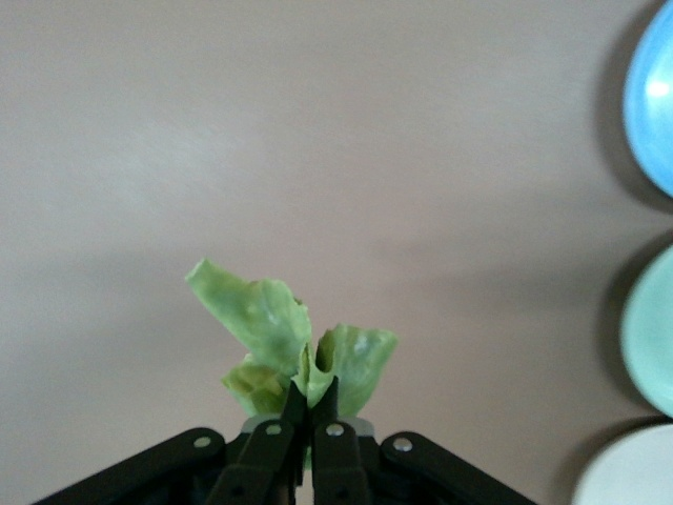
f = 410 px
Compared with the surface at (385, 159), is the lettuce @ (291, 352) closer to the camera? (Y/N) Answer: Y
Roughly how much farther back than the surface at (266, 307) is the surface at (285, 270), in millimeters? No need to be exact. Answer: 224 millimetres
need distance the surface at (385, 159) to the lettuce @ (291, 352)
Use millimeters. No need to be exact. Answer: 246 millimetres
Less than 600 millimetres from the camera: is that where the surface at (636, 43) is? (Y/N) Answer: Y
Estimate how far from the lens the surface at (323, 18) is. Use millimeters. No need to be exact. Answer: 346 millimetres
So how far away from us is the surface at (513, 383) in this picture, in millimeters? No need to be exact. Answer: 401 millimetres
